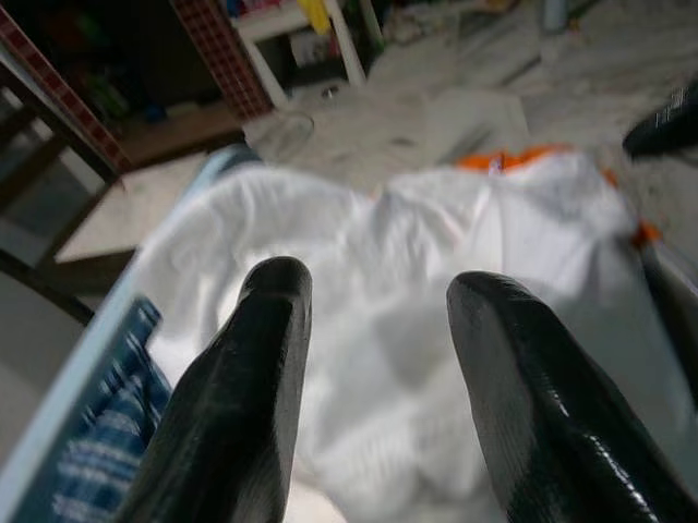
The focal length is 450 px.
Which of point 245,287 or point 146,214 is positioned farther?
point 146,214

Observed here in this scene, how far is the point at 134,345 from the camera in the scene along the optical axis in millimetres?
283

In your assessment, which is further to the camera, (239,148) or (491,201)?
(239,148)

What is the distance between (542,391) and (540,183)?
0.741ft

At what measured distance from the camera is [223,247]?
0.758 ft

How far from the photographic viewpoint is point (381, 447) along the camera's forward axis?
0.149m

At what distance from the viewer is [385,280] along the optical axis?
194 mm

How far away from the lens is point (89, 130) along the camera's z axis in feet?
3.521

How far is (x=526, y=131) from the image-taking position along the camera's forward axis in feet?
4.001

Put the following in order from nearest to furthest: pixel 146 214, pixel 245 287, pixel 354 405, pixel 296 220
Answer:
pixel 245 287 → pixel 354 405 → pixel 296 220 → pixel 146 214

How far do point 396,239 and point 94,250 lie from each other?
0.788 meters

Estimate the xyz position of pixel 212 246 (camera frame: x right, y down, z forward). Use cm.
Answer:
(-7.2, -0.7, 22.9)

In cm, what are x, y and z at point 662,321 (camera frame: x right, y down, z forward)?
(17.1, 3.4, 23.9)

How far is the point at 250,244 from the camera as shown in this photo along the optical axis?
23.3 centimetres

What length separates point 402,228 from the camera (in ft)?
0.699

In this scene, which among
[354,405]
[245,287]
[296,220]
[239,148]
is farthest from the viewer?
[239,148]

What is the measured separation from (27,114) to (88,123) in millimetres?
174

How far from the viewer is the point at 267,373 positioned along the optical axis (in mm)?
60

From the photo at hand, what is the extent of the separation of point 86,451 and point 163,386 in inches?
2.00

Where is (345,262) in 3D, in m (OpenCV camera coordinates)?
(-0.003, 0.001, 0.202)

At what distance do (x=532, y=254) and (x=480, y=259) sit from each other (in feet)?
0.096

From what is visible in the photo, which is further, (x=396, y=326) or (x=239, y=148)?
(x=239, y=148)

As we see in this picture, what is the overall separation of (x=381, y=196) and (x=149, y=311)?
17.8 cm
